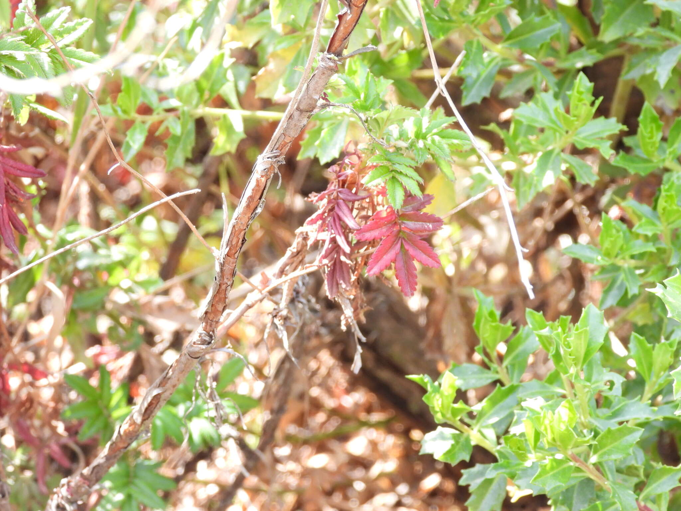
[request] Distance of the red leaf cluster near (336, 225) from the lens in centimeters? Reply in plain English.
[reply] Estimated at 40.5 centimeters.
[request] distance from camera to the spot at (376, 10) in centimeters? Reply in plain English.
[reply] Its depth is about 50.9 centimeters.
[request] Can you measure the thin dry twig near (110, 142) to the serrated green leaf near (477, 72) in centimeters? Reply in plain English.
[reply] They're about 20.9 centimeters apart.
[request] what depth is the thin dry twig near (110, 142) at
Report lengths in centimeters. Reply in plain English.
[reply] Looks like 40.9 centimeters.
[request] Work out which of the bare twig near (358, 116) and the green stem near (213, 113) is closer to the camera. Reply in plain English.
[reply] Looks like the bare twig.
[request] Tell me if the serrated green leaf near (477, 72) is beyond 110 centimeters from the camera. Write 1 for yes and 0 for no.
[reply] 0
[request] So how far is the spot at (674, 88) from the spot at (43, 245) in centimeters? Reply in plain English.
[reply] They're about 37.2 centimeters apart.
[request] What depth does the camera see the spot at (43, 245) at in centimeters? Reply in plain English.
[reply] Its depth is about 57.3 centimeters.
